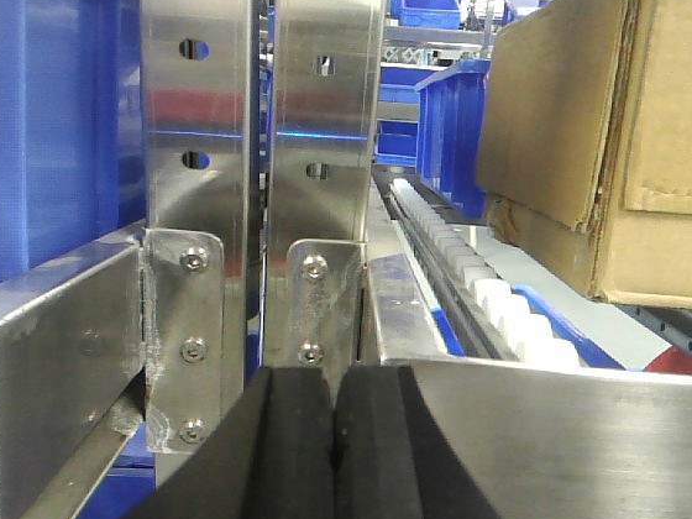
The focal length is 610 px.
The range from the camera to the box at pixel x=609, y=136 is 33 centimetres.
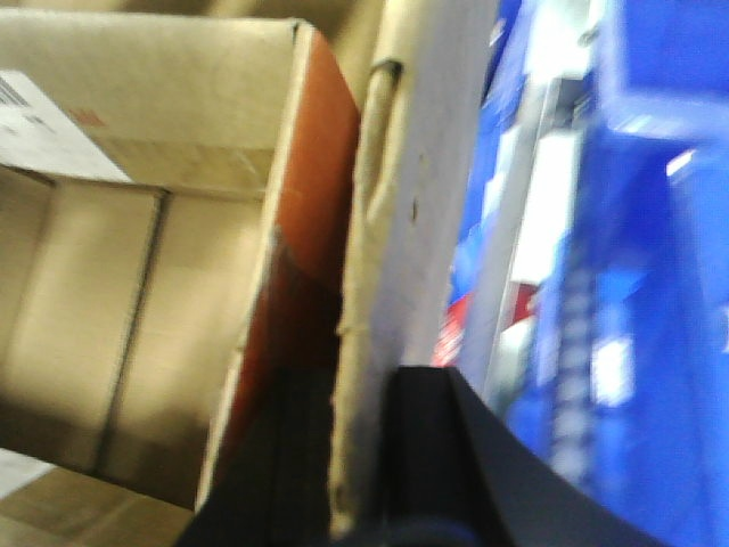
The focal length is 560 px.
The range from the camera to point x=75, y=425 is 27 centimetres.
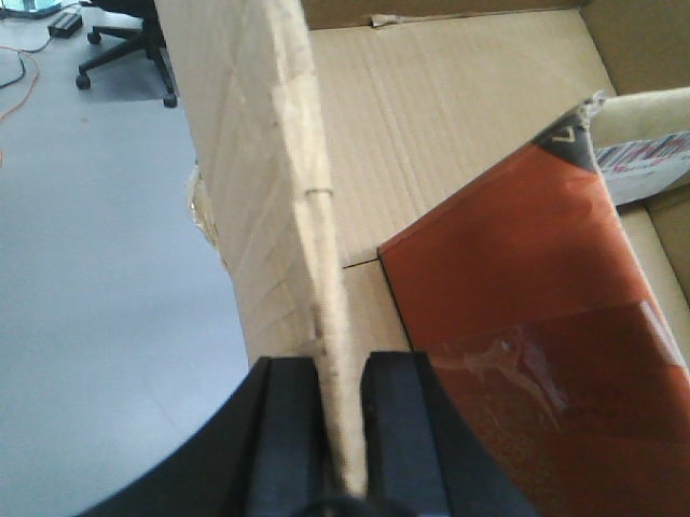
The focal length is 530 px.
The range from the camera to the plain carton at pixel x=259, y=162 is 12 centimetres.
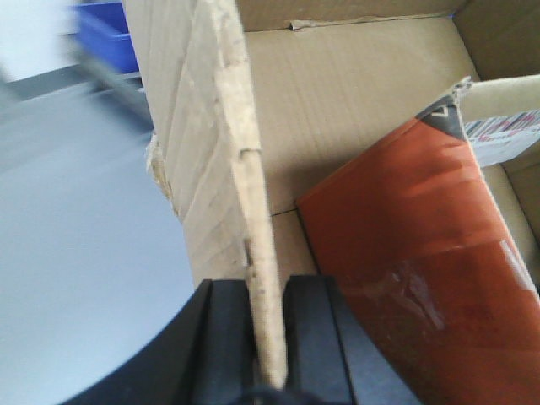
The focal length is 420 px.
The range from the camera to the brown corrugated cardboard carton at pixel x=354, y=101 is 35 centimetres.
